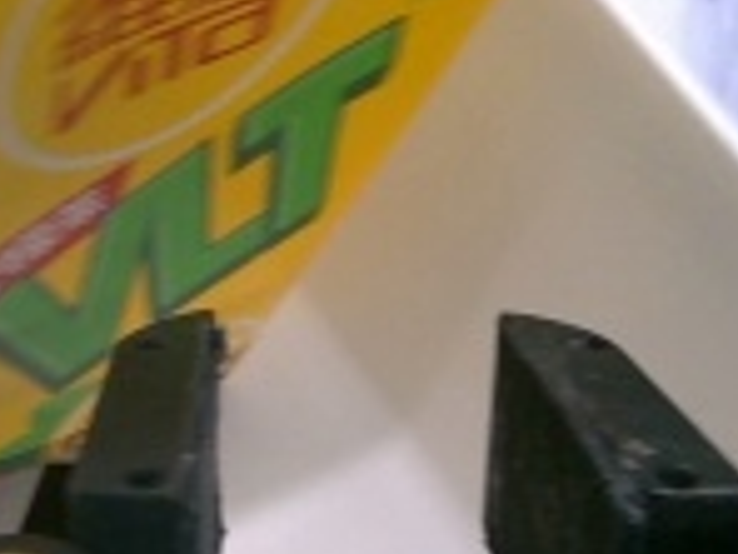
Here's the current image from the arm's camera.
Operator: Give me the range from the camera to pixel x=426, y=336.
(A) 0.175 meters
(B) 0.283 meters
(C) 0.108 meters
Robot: (A)
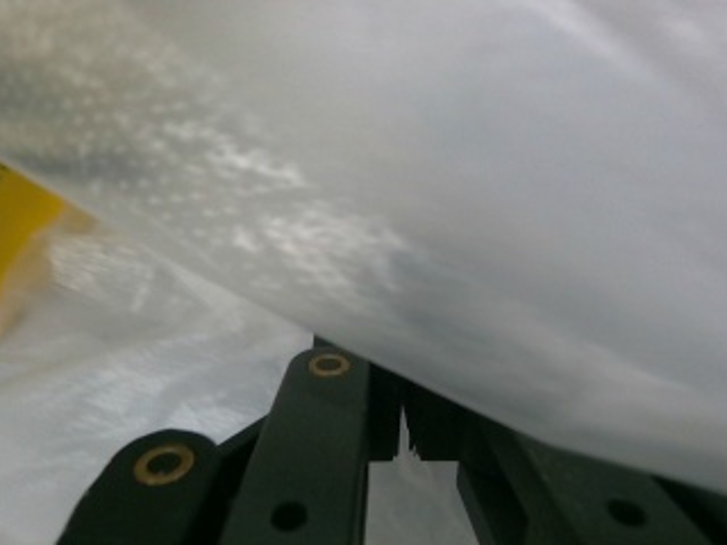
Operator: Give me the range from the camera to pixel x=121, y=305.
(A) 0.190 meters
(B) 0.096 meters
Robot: (B)
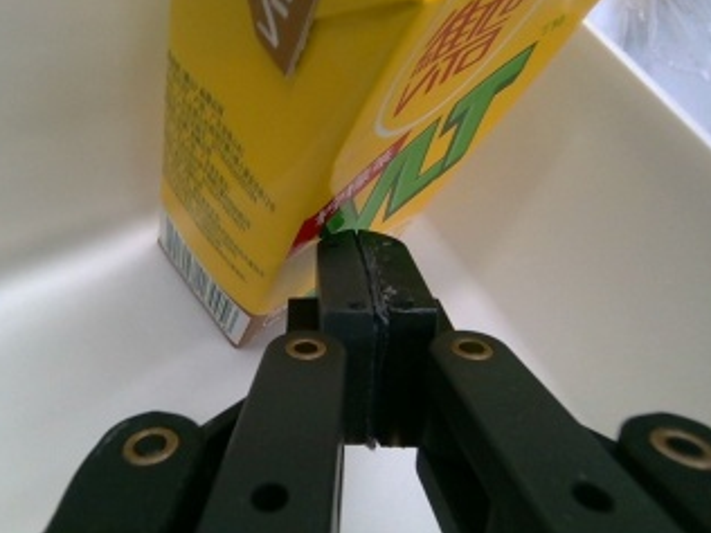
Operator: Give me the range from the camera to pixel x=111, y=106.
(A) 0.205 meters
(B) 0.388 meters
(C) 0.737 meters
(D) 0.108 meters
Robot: (D)
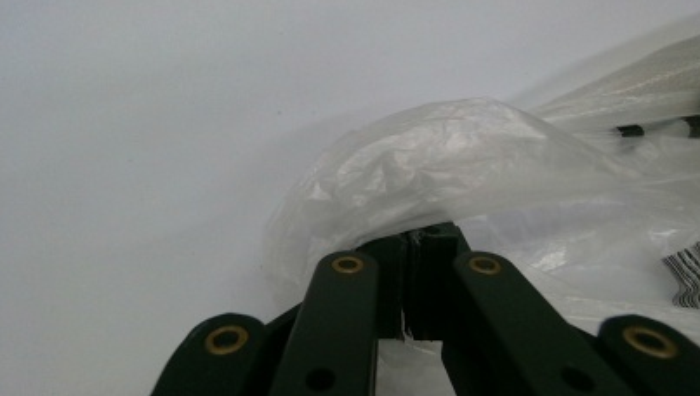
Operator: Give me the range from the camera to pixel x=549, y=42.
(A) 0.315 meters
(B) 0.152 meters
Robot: (B)
